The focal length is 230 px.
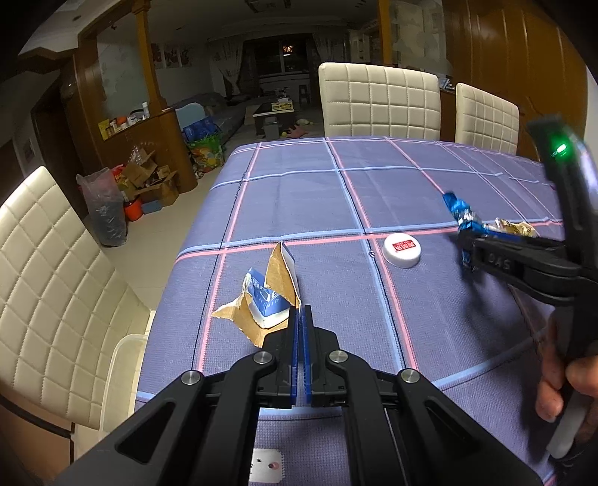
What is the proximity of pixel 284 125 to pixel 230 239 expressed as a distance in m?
3.219

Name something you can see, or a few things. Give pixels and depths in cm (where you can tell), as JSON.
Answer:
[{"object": "purple checked tablecloth", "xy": [299, 194], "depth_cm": 31.4}, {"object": "clear plastic bin", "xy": [123, 374]}, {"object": "cream padded chair", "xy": [48, 280]}]

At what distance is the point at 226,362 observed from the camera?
0.513 feet

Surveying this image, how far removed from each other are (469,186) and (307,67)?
6.048 metres

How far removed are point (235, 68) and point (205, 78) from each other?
0.835 metres

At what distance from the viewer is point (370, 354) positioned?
15.3cm

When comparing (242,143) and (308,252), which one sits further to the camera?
(242,143)

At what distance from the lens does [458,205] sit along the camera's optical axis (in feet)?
0.652

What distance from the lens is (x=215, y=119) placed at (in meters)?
3.100

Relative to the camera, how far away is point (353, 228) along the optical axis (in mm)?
254

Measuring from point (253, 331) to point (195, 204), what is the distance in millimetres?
2013

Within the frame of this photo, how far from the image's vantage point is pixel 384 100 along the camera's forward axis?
0.525 meters

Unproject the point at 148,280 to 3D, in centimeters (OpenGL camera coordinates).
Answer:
(-100.7, -17.3, -128.6)

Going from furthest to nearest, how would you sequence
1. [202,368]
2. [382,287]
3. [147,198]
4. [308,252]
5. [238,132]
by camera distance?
[238,132], [147,198], [308,252], [382,287], [202,368]

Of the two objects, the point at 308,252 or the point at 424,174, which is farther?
the point at 424,174

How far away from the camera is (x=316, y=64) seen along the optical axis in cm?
412.4

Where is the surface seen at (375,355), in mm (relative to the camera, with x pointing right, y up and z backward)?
(56, -75, -151)

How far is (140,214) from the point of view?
73.29 inches
